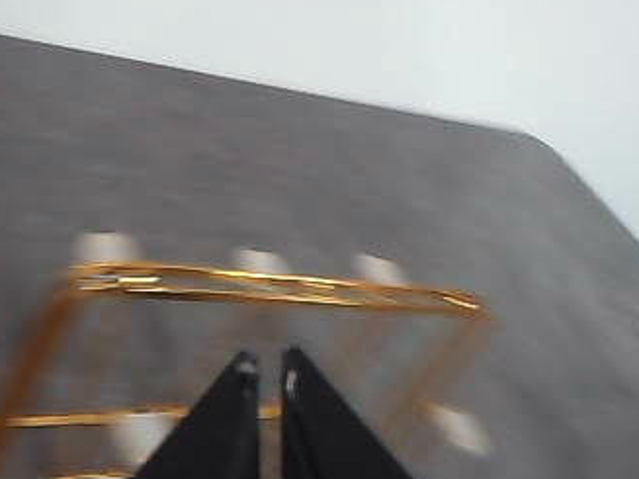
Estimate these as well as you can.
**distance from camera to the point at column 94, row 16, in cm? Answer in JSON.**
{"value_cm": 78.9}

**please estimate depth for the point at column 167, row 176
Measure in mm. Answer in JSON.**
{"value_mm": 725}

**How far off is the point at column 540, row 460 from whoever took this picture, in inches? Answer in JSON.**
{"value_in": 27.8}

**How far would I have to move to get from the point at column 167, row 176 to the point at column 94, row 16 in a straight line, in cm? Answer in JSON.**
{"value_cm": 18.3}

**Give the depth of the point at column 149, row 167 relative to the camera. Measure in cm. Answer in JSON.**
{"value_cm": 72.3}

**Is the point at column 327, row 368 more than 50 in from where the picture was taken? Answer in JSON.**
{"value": false}

